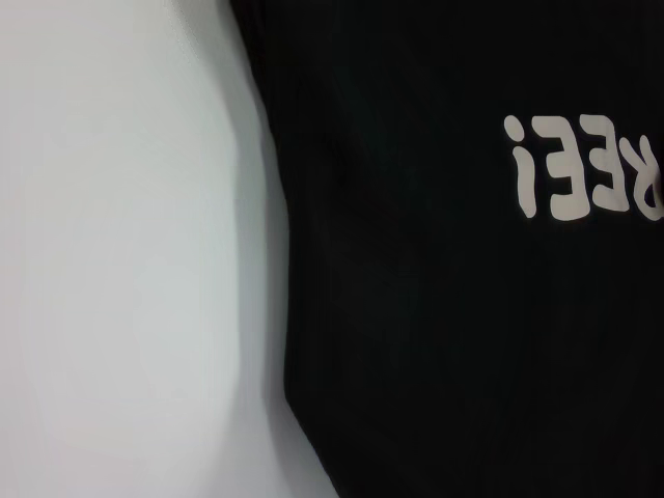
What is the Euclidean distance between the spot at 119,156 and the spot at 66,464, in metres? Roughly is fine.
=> 0.09 metres
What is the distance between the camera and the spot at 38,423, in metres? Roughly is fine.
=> 0.17 metres
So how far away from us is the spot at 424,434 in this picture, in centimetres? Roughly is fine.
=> 24 centimetres
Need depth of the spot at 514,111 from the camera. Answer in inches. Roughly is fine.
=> 12 inches
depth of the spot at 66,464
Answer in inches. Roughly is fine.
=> 7 inches
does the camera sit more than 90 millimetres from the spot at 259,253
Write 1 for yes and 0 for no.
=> 1
